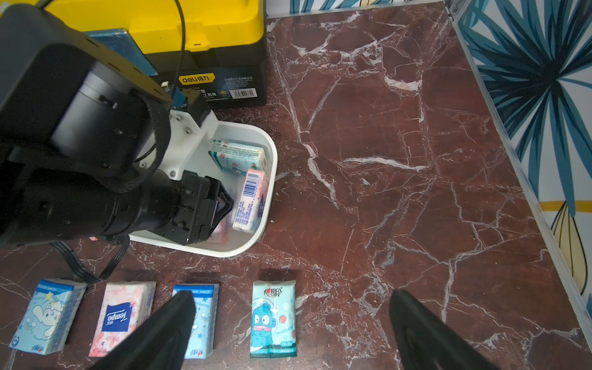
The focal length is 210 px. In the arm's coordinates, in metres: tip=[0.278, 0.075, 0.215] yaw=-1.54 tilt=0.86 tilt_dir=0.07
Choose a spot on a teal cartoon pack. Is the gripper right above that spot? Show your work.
Teal cartoon pack: pixel (44, 328)
Where the gripper would land: (299, 283)
Gap right in the picture ≈ -0.316 m
Gap up in the picture ≈ -0.049 m
Picture right, in the arm's axes = (cos(yaw), sin(yaw)) = (cos(-1.54), sin(-1.54)) = (0.031, -1.000)
Picture up, in the arm's axes = (-sin(yaw), cos(yaw)) = (1.000, 0.031)
Move = gap right × picture right + gap up × picture up = -0.316 × (0.031, -1.000) + (-0.049) × (1.000, 0.031) = (-0.059, 0.314) m
Goal = tip + move = (0.278, 0.075) + (-0.059, 0.314) = (0.219, 0.389) m
Length of the move = √((-0.059)² + 0.314²) = 0.319 m
Lined up (within 0.02 m)? 0.319 ≥ 0.02, so no
